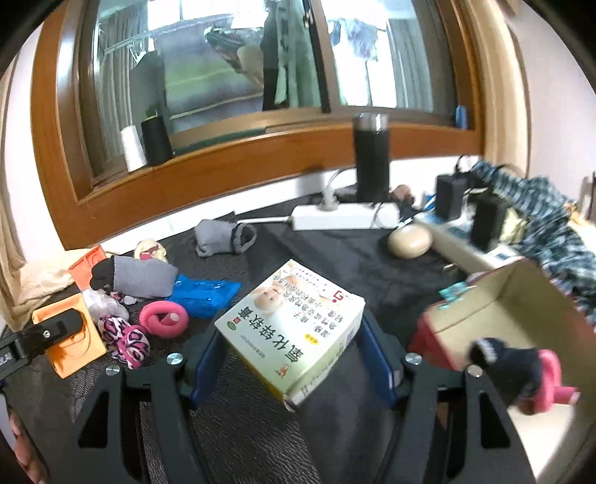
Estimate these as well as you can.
[request] Getting the grey sock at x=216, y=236 to the white power strip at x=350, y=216 means moving it which way on screen, right or left?
[reply] right
[request] Is the grey sock less than 87 mm wide from edge to edge?
[reply] Yes.
[request] If the white power strip is your reference, is the cardboard container at x=294, y=325 up or down in this image?
[reply] down
[request] Tell me if the cardboard container at x=294, y=325 is up or down from the grey sock in this photo.
[reply] down
